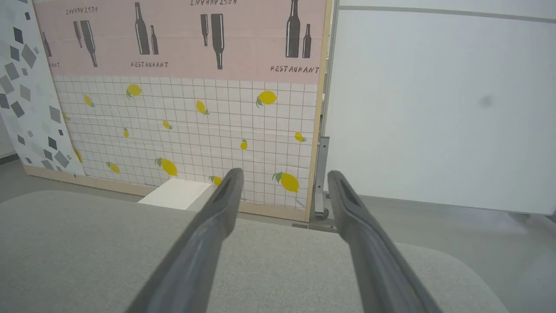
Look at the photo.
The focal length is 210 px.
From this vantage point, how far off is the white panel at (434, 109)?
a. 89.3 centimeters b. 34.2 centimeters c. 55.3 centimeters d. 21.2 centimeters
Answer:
a
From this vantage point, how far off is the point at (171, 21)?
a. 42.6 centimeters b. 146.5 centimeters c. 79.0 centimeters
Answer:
c
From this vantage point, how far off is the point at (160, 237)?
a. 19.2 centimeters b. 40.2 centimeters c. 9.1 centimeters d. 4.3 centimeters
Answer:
b
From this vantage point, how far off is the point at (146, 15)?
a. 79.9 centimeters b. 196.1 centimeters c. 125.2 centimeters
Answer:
a
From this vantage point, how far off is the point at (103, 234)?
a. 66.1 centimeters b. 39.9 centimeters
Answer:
b
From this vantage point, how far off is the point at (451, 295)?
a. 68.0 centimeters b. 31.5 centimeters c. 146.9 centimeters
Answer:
b
